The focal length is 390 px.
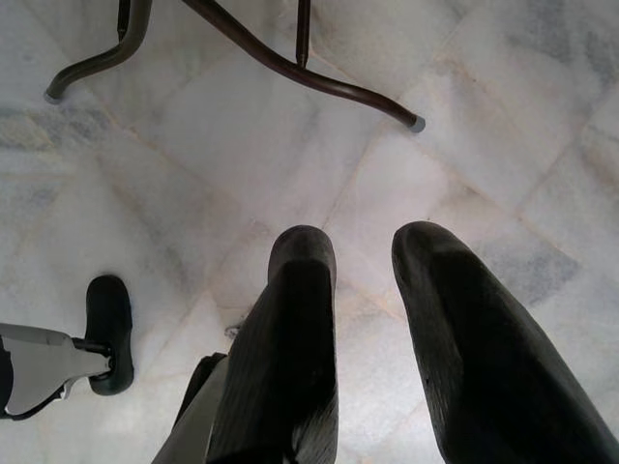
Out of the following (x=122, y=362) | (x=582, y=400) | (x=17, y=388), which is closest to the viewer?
(x=582, y=400)

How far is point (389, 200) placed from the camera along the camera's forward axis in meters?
0.661

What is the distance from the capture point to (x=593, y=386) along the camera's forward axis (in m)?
0.655

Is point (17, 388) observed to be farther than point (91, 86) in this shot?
No

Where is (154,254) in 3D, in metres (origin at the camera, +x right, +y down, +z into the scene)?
(-0.265, 0.044, 0.662)

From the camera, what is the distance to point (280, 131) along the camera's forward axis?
0.666 metres

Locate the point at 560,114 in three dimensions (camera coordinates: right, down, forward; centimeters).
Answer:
(42.6, -19.5, 66.1)

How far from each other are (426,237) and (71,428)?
0.786 m

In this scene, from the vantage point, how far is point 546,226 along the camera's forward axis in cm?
65.9

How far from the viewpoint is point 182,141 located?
66.6 cm

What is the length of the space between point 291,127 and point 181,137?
190 millimetres

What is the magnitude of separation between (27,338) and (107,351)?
0.200 meters

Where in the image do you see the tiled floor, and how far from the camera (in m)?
(483,116), 0.662 m

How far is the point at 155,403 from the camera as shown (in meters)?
0.654

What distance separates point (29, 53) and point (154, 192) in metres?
0.331

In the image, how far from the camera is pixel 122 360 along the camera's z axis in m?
0.623

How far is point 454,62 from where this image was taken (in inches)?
26.11
